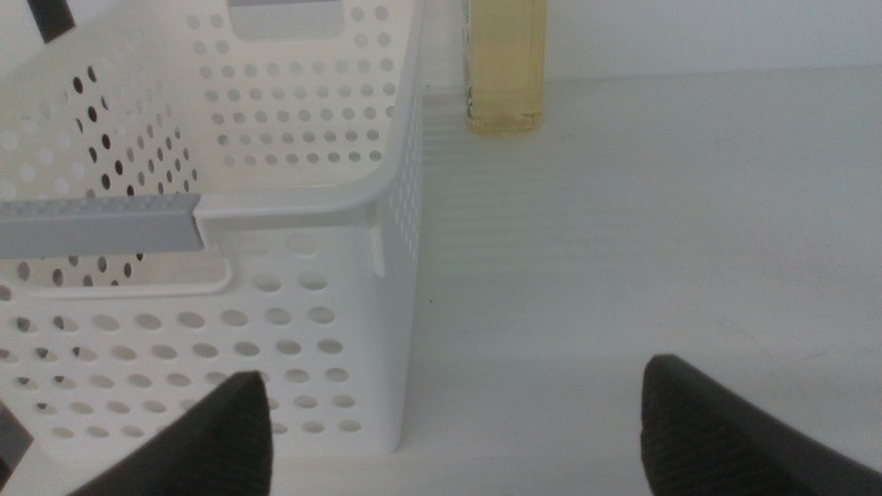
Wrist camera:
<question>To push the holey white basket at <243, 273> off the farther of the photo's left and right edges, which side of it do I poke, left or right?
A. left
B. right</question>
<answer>A.</answer>
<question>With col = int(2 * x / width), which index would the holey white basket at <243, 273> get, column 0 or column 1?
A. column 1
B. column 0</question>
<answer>B.</answer>
